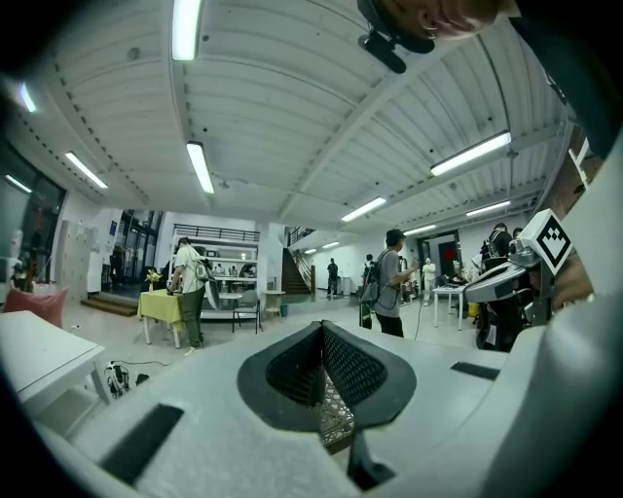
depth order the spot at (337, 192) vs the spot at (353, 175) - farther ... The spot at (337, 192)
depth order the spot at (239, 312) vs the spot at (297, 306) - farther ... The spot at (297, 306)
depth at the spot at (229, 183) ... 8.3 feet
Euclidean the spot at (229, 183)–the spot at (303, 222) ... 7.7 feet
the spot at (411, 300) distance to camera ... 15.3 feet
